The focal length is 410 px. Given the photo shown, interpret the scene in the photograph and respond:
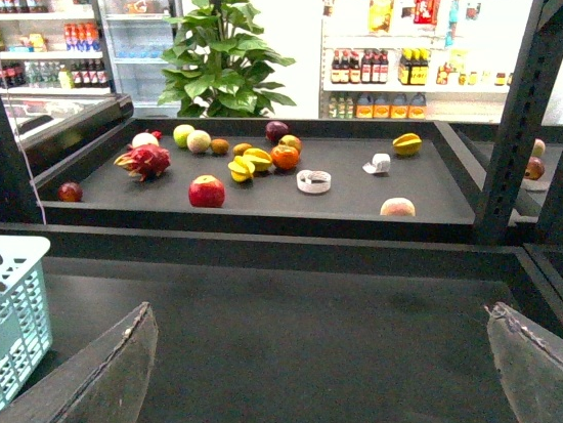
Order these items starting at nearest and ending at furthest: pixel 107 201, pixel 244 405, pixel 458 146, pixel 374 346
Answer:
pixel 244 405, pixel 374 346, pixel 107 201, pixel 458 146

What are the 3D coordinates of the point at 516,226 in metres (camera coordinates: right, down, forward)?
(0.497, 0.033, 0.858)

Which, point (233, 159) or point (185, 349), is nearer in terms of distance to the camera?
point (185, 349)

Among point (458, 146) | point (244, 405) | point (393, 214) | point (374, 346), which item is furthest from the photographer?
point (458, 146)

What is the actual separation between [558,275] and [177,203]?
883 mm

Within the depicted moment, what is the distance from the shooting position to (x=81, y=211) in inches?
38.27

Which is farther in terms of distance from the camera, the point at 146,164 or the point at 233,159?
the point at 233,159

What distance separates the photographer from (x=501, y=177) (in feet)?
2.437

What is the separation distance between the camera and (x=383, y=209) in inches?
39.41

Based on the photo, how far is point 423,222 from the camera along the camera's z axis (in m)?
0.875

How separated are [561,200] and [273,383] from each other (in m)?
0.637

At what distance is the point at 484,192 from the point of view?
0.784 metres

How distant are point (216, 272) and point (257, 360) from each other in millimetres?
239

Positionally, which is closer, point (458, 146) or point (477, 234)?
point (477, 234)

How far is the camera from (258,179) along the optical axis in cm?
124.7

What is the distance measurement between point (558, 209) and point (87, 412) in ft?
3.002

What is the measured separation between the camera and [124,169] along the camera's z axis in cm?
134.1

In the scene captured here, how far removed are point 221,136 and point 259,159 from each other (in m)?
0.426

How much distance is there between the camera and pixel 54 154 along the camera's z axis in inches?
50.36

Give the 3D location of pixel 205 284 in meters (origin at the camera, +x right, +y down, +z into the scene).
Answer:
(-0.150, 0.143, 0.797)

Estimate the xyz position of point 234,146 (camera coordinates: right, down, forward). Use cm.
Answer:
(-17.2, -23.7, 151.0)

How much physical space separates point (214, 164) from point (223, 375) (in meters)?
0.858

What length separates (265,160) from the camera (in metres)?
1.276
